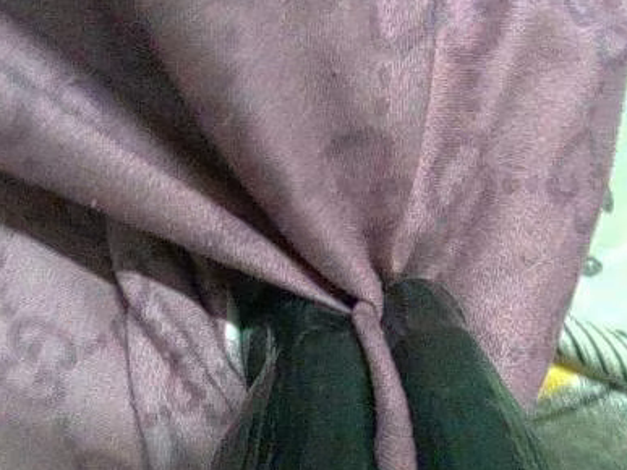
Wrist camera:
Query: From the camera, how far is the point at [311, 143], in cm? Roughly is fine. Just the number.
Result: 8
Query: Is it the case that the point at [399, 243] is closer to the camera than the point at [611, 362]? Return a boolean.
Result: True
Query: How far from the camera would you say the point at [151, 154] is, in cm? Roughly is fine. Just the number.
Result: 8
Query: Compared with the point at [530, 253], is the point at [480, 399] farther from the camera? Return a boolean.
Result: False
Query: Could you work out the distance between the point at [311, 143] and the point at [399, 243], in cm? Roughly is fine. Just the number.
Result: 2
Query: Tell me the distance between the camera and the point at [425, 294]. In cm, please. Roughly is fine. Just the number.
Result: 8
